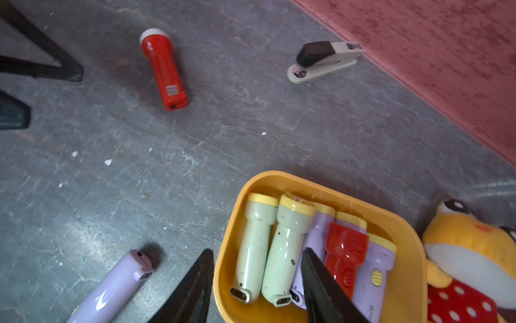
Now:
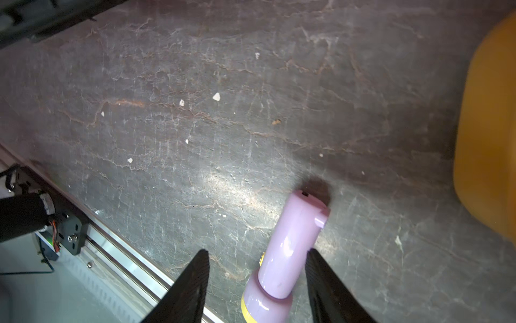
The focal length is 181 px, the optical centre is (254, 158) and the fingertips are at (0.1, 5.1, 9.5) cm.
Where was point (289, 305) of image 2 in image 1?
out of view
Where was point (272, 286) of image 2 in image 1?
out of view
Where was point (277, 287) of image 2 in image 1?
out of view
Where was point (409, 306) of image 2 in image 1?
out of view
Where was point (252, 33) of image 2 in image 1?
[153, 136]
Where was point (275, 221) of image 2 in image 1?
[106, 274]
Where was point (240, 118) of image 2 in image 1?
[119, 184]
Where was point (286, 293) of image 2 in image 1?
out of view
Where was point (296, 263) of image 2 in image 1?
[103, 316]
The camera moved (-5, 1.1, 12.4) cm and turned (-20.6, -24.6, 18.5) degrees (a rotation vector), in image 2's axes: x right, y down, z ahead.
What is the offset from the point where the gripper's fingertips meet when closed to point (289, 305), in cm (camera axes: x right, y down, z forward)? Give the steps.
Same point in image 1: out of view, so can't triangulate
Estimated depth ~ 16.7 cm
Right of the camera ~ 3.2 cm
Down from the camera ~ 12.6 cm
From the fingertips = (right, down, depth) - fingertips = (3.2, 12.6, 16.7) - (0.1, 5.1, 9.5) = (3.1, 7.5, 7.2) cm
Would the fingertips close on that exact spot? no
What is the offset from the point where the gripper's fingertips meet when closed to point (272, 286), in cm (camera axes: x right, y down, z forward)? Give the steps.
Same point in image 1: out of view, so can't triangulate
Estimated depth ~ 16.2 cm
Right of the camera ~ 1.6 cm
Down from the camera ~ 10.7 cm
From the fingertips = (right, down, depth) - fingertips = (1.6, 10.7, 16.2) - (0.1, 5.1, 9.5) = (1.5, 5.6, 6.7) cm
Would the fingertips close on that exact spot? no
